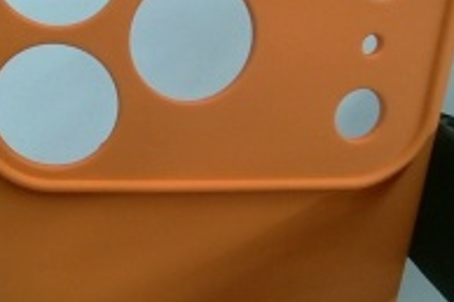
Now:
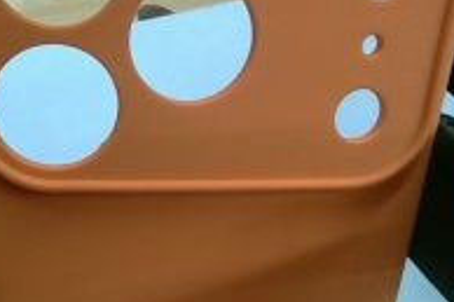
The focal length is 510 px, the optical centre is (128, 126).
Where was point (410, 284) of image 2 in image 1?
hidden
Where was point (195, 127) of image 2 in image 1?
moved
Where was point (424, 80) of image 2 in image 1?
moved
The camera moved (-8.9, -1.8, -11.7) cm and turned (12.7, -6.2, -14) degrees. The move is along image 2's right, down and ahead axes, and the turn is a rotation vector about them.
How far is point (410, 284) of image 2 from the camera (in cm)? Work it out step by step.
Same point in image 1: hidden, so can't triangulate
Depth ≈ 37.4 cm
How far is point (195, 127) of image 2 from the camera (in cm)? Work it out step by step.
Same point in image 1: it moved, so can't triangulate
Depth ≈ 7.5 cm
